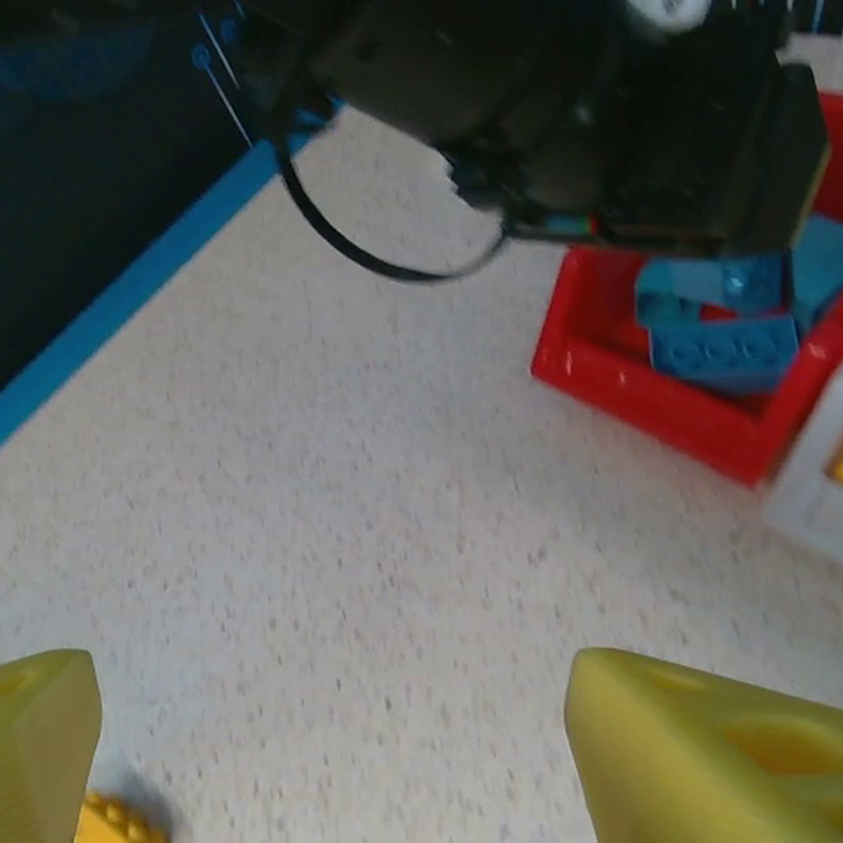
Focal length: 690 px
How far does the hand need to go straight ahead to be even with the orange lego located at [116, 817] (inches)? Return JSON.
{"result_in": 5.5}
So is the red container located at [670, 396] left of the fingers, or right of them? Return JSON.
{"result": "right"}
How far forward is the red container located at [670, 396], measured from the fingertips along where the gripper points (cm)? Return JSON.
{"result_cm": 22.1}
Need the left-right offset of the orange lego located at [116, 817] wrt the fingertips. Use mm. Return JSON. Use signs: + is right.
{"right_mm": -99}
